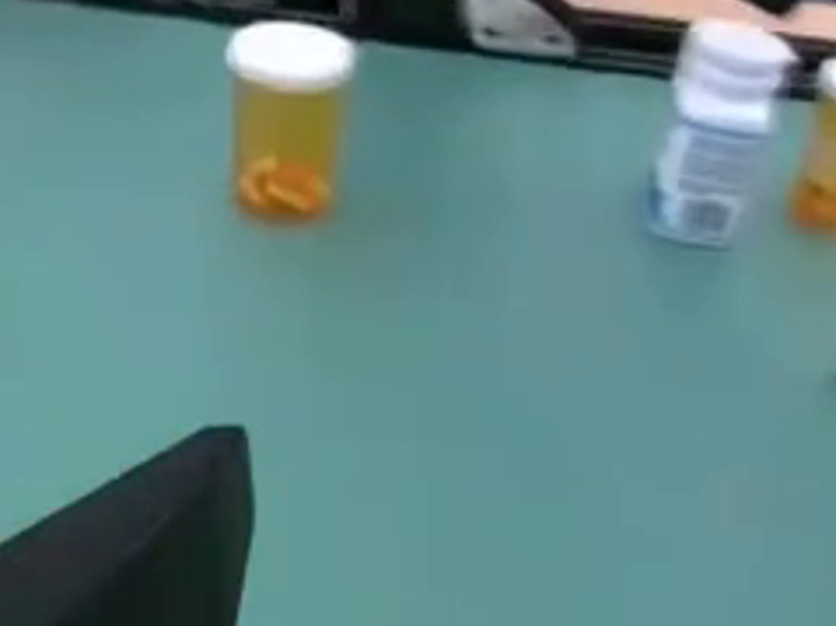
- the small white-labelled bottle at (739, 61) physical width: 3.8cm
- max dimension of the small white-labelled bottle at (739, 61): 8.7cm
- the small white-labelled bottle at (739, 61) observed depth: 43.1cm
